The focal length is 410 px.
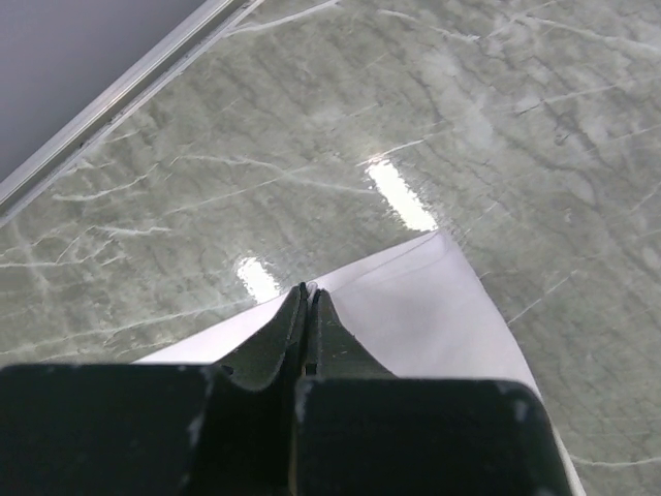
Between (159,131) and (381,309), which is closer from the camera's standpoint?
(381,309)

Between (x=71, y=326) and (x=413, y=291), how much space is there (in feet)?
0.577

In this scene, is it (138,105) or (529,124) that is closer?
(529,124)

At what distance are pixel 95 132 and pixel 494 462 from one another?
0.234m

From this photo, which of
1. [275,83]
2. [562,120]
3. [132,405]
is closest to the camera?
[132,405]

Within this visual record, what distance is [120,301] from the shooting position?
0.671 feet

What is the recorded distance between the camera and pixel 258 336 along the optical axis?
0.098 meters

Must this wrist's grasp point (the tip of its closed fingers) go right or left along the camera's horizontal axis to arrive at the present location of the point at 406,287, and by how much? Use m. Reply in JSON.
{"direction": "right", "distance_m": 0.040}

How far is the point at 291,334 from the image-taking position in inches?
3.89

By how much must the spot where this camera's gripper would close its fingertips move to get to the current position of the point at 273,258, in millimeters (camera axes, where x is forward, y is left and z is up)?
(42, 20, 14)

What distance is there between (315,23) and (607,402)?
211 mm

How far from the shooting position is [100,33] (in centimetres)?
19.9

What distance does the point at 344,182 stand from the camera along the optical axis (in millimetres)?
186

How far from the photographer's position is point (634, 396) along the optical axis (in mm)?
165

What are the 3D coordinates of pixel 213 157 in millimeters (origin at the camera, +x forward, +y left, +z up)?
(197, 56, 45)

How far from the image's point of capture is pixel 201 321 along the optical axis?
0.197m

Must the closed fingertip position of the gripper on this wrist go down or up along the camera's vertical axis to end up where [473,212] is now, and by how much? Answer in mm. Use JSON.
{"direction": "up", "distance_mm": 34}

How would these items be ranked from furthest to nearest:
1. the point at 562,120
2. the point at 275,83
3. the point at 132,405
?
the point at 275,83 → the point at 562,120 → the point at 132,405

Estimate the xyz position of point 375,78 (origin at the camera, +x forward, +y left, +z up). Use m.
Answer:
(0.184, -0.021, 0.079)

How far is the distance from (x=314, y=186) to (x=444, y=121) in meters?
0.065

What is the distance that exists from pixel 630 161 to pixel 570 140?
0.025 metres

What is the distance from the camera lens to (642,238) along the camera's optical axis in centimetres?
16.5

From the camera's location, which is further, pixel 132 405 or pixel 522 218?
pixel 522 218

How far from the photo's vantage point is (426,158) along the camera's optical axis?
0.180 m

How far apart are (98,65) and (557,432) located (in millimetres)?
281

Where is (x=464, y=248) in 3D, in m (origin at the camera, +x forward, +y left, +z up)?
(0.176, -0.059, 0.001)

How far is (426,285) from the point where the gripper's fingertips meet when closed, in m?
0.056
